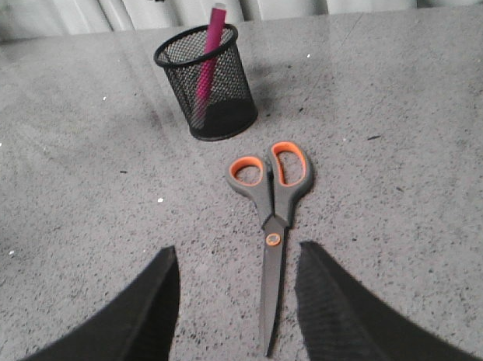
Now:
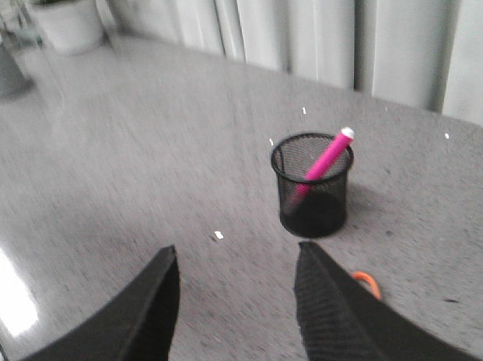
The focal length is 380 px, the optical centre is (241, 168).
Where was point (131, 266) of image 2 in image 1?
[32, 222]
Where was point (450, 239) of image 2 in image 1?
[359, 95]
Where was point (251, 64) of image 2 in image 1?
[140, 29]
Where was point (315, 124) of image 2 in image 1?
hidden
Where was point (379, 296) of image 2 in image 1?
[305, 157]
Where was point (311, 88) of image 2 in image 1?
hidden
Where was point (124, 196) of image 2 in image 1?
[17, 167]
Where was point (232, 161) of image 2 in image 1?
[134, 105]
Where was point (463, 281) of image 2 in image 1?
[380, 120]
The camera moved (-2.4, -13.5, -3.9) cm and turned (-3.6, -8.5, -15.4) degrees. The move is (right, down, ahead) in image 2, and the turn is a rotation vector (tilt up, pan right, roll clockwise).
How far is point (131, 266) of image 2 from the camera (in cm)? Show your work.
Same point in image 1: (32, 222)
Lens distortion: small
Without the rotation = (32, 222) rotated by (3.6, 8.5, 15.4) degrees = (97, 149)
Shift in y = 149 - 266 = -117 px
Pixels from centre = 149 - 168 = -19 px
Depth = (focal length * move down - pixels from centre * move ahead) / shift = (380 * (-13.5) - (-19) * (-3.9)) / (-117) = (-5130 - 74.1) / (-117) = -5204.1 / (-117) = 44.5 cm
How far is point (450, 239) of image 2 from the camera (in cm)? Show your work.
Same point in image 1: (359, 95)
Lens distortion: small
Without the rotation = (359, 95) rotated by (3.6, 8.5, 15.4) degrees = (446, 109)
Shift in y = 109 - 239 = -130 px
Pixels from centre = 109 - 168 = -59 px
Depth = (focal length * move down - pixels from centre * move ahead) / shift = (380 * (-13.5) - (-59) * (-3.9)) / (-130) = (-5130 - 230.1) / (-130) = -5360.1 / (-130) = 41.2 cm
